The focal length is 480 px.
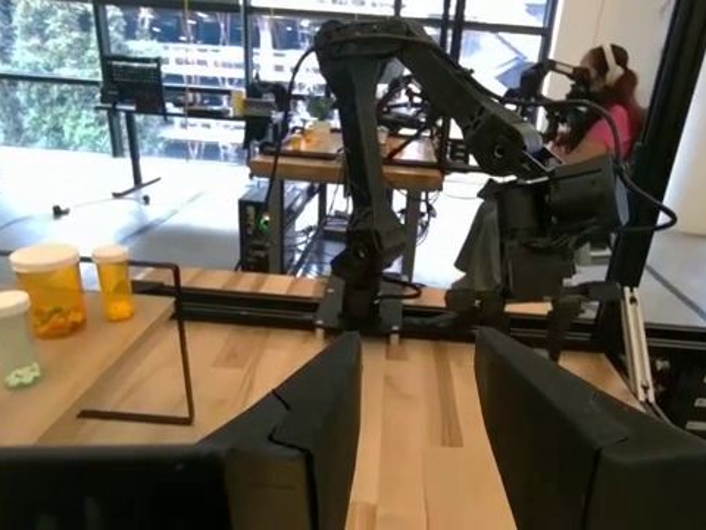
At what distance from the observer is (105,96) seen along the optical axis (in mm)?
3830

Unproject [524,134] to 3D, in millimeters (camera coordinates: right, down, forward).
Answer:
(182, -138, 496)

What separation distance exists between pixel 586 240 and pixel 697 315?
279.4 cm

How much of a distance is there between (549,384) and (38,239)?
11.951ft

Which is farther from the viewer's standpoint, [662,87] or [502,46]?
[502,46]

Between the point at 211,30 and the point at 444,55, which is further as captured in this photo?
the point at 211,30

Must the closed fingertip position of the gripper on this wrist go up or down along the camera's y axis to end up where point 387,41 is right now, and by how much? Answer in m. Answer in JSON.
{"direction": "up", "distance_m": 0.282}

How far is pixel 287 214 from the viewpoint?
2.309 metres

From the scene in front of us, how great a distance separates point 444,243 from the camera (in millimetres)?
3185

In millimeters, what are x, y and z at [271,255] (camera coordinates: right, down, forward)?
(-381, -45, 2268)

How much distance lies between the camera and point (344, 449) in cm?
8.2

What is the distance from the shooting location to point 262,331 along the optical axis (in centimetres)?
69.6

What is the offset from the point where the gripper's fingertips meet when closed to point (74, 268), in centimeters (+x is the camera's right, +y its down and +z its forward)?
(-23.2, -1.7, 27.0)

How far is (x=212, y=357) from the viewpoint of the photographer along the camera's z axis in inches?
24.80

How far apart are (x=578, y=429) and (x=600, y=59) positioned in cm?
235.2

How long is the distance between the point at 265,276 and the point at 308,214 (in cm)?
217.5

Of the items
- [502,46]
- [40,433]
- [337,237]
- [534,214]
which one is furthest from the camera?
[502,46]

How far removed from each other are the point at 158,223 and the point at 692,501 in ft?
12.322

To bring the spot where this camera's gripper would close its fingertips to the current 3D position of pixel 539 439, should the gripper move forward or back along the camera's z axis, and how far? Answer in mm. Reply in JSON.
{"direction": "back", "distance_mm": 37}

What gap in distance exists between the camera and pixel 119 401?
54.1 cm

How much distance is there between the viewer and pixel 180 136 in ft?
13.662

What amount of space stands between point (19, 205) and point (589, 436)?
442.3 cm

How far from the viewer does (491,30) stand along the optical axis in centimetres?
361.8

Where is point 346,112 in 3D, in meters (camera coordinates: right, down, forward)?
(-0.008, -0.198, 0.622)

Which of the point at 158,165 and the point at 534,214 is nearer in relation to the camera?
the point at 534,214

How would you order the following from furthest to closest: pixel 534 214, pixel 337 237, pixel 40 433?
1. pixel 337 237
2. pixel 534 214
3. pixel 40 433

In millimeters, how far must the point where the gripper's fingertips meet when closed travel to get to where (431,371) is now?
534
